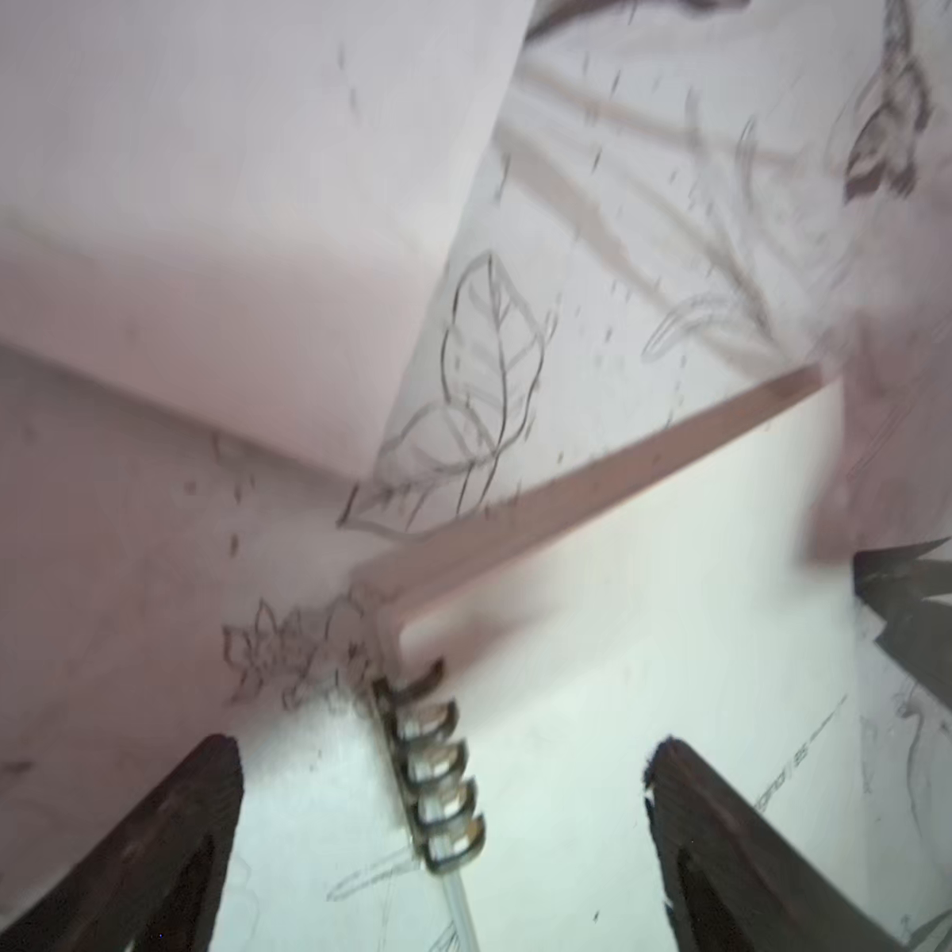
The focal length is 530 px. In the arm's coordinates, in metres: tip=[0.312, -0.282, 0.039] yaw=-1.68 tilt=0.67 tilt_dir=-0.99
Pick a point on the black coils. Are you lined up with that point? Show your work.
Black coils: pixel (436, 783)
Going straight down, the gripper lands at: (396, 713)
Offset right in the image ~ 0.009 m
Offset up in the image ~ -0.017 m
Image right, in the arm's axes = (cos(yaw), sin(yaw)) = (cos(-1.68), sin(-1.68)) = (-0.109, -0.994)
Image up, in the arm's axes = (-sin(yaw), cos(yaw)) = (0.994, -0.109)
Move = offset right * image right + offset up * image up = 0.009 * (-0.109, -0.994) + (-0.017) * (0.994, -0.109) = (-0.018, -0.007) m
Target = tip + move = (0.312, -0.282) + (-0.018, -0.007) = (0.294, -0.289) m
Length of the move = sqrt((-0.018)**2 + (-0.007)**2) = 0.019 m
Lined up (within 0.02 m)? 0.019 < 0.02, so yes
